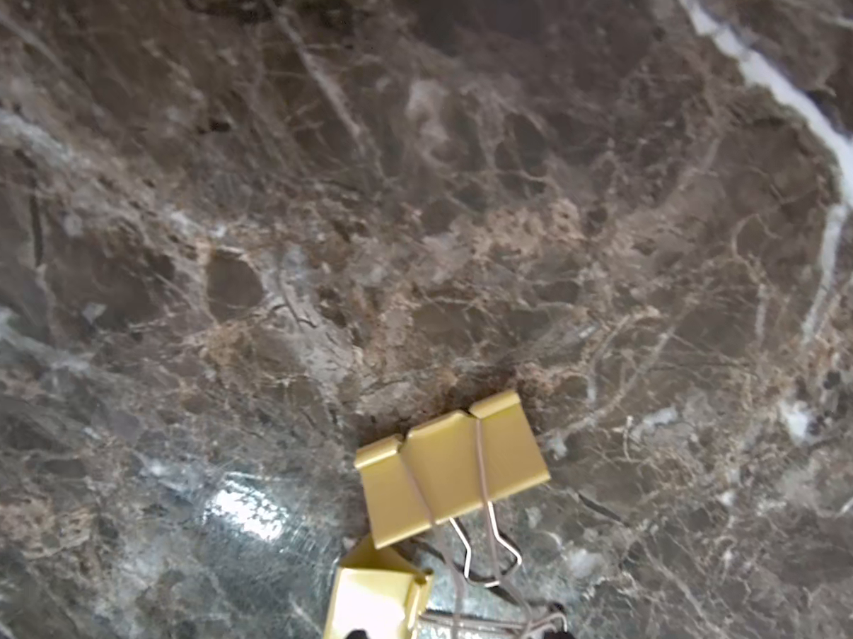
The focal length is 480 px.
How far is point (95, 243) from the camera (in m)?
0.122
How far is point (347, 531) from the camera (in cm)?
14.9
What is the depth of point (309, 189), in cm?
12.3
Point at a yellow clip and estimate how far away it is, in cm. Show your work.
Pixel: (421, 471)
Opposite edges: (365, 500), (531, 433)
Size in pixels = sqrt((531 - 365)^2 + (500 - 433)^2) = 179 px
Physical size ≈ 4.9 cm
Depth = focal length * physical size / size in pixels = 480 * 4.9 / 179 = 13.1 cm
